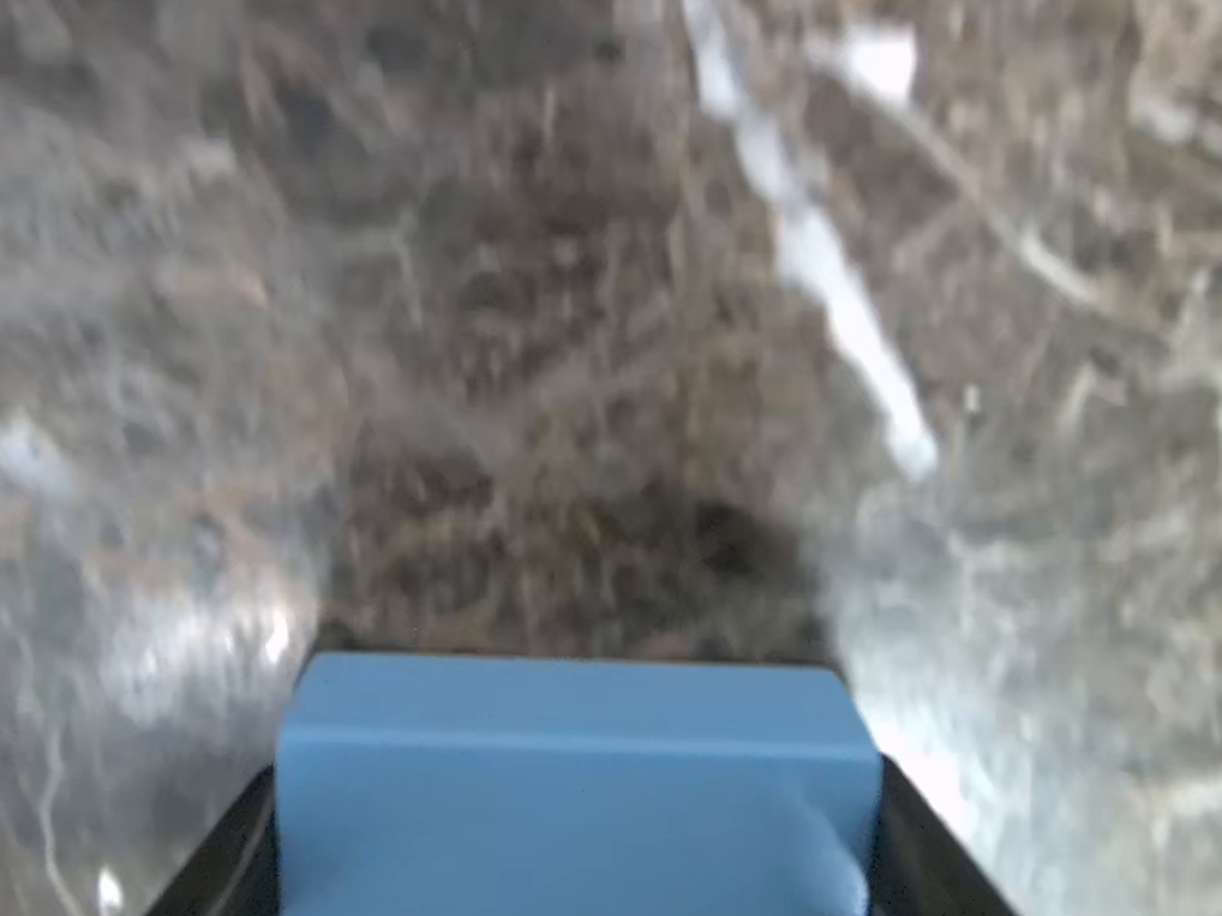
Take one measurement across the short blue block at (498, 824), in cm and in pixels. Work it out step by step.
Real size ≈ 5.9 cm
Edges: (277, 819), (871, 835)
Size in the image = √((871 − 277)² + (835 − 819)²) = 594 px
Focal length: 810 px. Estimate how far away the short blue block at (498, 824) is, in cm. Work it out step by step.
Distance from the camera = focal length × real size / size in the image = 810 × 5.9 / 594 = 8.0 cm
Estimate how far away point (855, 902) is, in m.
0.081
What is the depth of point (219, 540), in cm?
9.1
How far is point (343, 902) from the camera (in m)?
0.082
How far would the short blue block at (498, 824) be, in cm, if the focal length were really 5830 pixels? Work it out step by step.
Distance from the camera = focal length × real size / size in the image = 5830 × 5.9 / 594 = 57.9 cm
